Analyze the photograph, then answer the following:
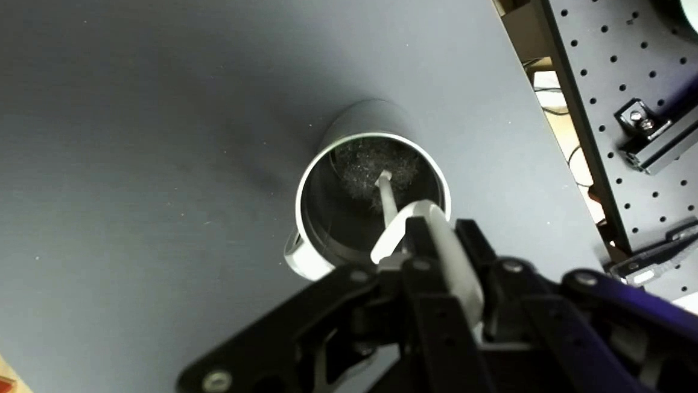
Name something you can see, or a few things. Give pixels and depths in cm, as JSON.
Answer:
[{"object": "brush", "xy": [461, 275], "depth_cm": 13.1}, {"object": "perforated board", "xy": [639, 184], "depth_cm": 45.5}]

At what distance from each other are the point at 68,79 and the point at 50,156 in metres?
0.087

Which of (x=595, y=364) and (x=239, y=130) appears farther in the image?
(x=239, y=130)

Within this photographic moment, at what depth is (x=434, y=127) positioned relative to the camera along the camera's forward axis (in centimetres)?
45.2

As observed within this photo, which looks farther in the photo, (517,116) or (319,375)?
(517,116)

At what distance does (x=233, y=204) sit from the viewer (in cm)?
48.8

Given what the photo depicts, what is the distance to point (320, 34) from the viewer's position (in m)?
0.435

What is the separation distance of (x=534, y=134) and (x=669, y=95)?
0.134 meters

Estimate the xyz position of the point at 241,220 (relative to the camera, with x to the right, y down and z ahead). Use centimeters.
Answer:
(-11.8, 2.7, 49.3)

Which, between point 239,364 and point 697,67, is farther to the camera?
point 697,67

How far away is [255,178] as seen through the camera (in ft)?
1.570

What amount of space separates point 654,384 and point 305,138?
395 millimetres

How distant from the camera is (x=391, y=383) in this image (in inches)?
3.40

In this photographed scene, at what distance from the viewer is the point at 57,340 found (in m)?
0.548

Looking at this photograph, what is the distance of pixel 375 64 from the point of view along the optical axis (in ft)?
1.442

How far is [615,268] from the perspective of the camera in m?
0.470

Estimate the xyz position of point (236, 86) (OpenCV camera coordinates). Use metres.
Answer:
(-0.114, -0.111, 0.453)

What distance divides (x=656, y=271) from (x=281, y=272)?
398mm
